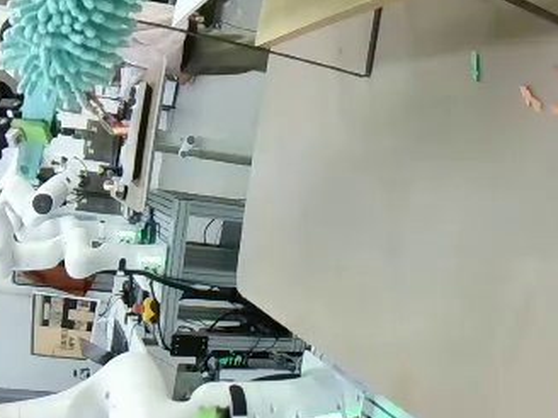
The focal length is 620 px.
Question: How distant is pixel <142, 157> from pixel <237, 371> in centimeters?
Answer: approximately 92.9 cm

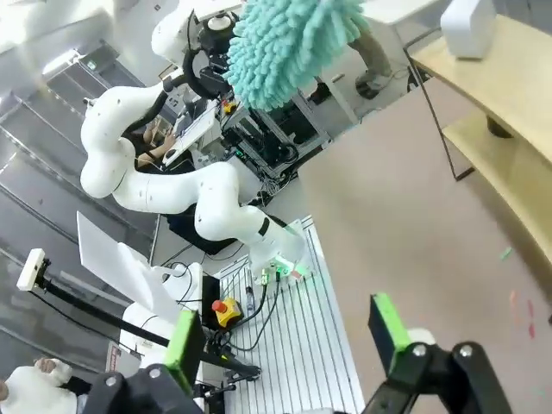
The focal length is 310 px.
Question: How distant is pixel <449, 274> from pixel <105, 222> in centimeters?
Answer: approximately 351.2 cm

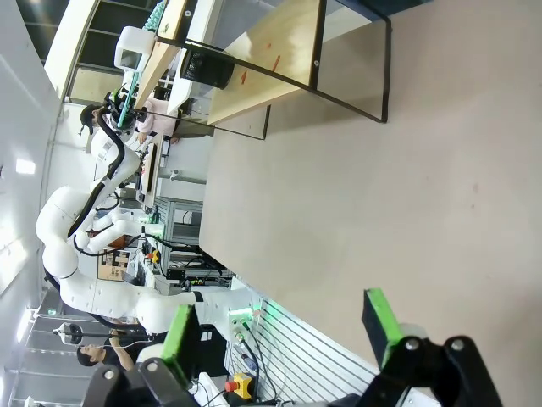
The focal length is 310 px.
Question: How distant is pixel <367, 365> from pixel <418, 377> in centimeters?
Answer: approximately 59.2 cm

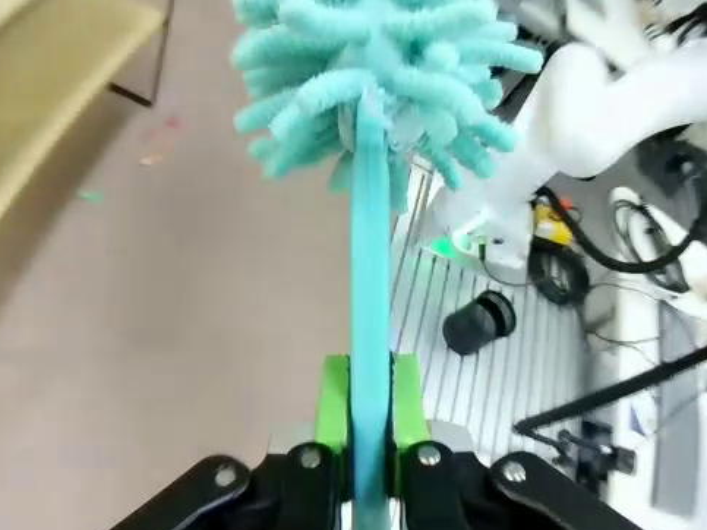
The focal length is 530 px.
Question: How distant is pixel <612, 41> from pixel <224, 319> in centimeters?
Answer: approximately 188.3 cm

